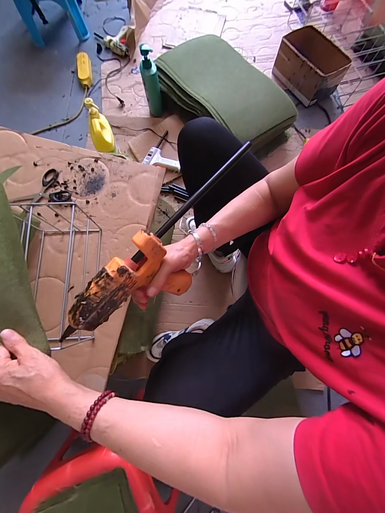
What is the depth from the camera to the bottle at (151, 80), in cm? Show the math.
Edge pixels: (142, 44), (159, 117)
Real size across the view ≈ 31.5 cm
Size in pixels = √((159 - 142)² + (117 - 44)²) = 75 px
Focal length ≈ 210 px
Depth = focal length · real size / size in pixels = 210 · 31.5 / 75 = 88.2 cm
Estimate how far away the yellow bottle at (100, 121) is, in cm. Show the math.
Edge pixels: (91, 97), (106, 153)
Real size across the view ≈ 20.3 cm
Size in pixels = √((106 - 91)² + (153 - 97)²) = 58 px
Depth = focal length · real size / size in pixels = 210 · 20.3 / 58 = 73.5 cm
